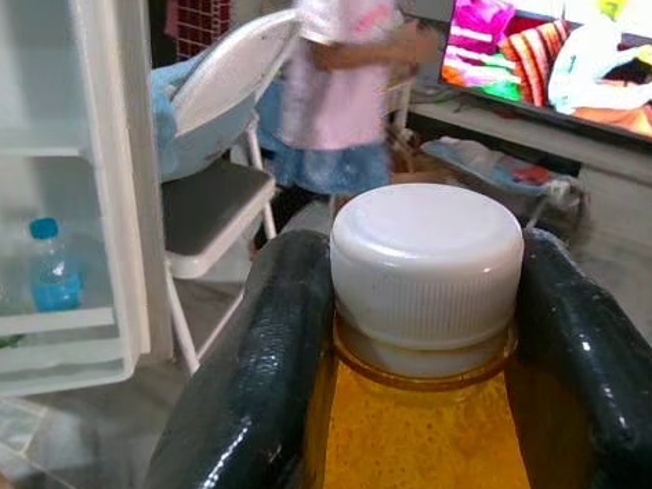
The depth of the white cap located at x=424, y=253 is 73 millimeters.
The width of the white cap located at x=424, y=253 is 26 millimeters.
Relative to the camera, the orange-filled bottle located at x=424, y=488 sits at a depth of 90 millimeters.
